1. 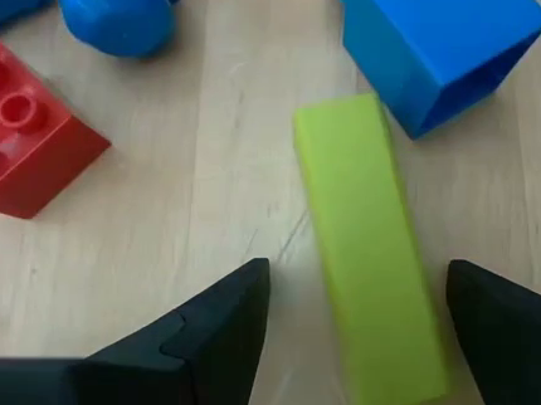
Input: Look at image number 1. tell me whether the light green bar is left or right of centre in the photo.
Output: right
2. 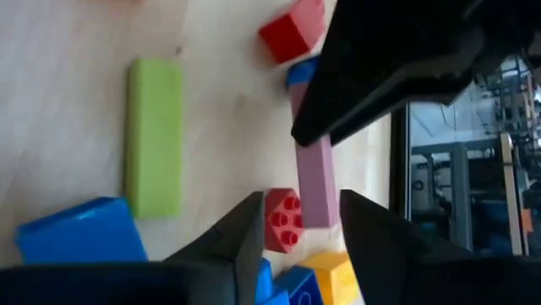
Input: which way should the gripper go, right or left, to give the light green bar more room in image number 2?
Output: right
